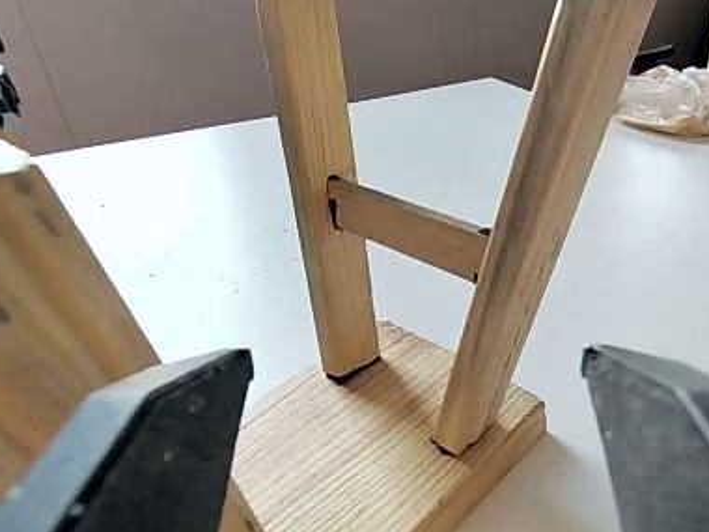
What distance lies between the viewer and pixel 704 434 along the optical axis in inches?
2.33

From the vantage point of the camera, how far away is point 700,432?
6.0 cm

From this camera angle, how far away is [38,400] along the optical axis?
107 mm

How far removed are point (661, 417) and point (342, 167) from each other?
0.709 feet

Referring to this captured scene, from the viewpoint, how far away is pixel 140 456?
6.9cm

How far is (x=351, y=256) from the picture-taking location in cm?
28.8

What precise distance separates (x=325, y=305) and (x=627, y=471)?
22.0 centimetres

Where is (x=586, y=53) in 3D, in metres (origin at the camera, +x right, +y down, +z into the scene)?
(0.062, -0.056, 0.150)

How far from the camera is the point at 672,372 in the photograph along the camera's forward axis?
2.91 inches

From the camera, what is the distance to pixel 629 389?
8.0 centimetres

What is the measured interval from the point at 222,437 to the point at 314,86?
186 millimetres

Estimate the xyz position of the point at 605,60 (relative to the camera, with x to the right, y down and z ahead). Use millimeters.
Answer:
(69, -56, 154)

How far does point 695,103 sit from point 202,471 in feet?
2.543

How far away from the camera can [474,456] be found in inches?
10.03

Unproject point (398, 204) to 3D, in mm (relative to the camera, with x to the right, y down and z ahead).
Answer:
(19, -26, 246)

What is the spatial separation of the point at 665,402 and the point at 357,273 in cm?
22.9

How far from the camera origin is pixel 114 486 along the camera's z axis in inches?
2.54

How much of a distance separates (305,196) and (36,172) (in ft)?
0.578
